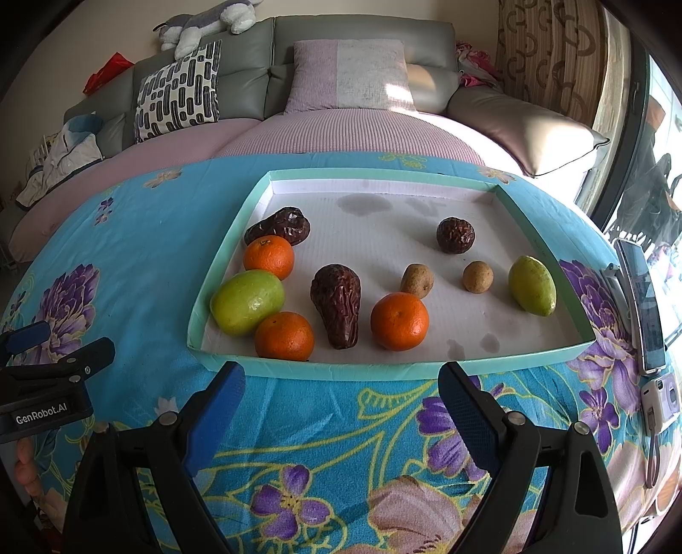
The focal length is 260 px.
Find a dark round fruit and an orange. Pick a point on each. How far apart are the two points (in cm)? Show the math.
Dark round fruit: at (455, 235), depth ≈ 20.2 cm
Orange: at (399, 322), depth ≈ 14.6 cm
Gap in the image plane ≈ 9.2 cm
Depth gap = 20.2 - 14.6 = 5.6 cm
Total distance = √(gap in the image plane² + depth gap²) = √(9.2² + 5.6²) = 10.8 cm
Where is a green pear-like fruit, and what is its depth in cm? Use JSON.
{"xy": [531, 283], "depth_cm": 16.2}
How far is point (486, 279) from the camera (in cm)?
17.7
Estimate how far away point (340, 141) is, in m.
0.450
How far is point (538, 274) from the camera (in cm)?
16.0
